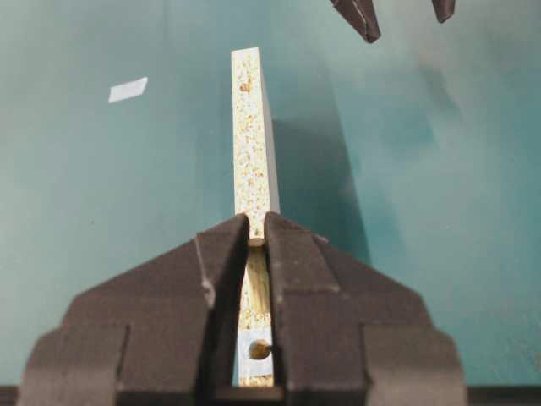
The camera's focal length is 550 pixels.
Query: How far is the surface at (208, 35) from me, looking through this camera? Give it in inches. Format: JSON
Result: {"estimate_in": 17.5}
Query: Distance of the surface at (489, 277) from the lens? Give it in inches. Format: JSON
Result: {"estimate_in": 10.0}
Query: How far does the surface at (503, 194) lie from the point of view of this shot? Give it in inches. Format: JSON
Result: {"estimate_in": 11.2}
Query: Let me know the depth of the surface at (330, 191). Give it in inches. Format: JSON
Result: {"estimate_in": 12.1}
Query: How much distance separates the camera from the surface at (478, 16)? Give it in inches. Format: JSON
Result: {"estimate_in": 15.7}
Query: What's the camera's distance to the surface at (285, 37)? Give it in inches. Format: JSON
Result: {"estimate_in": 16.6}
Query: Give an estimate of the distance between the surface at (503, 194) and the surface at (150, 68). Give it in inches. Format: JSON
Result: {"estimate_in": 10.8}
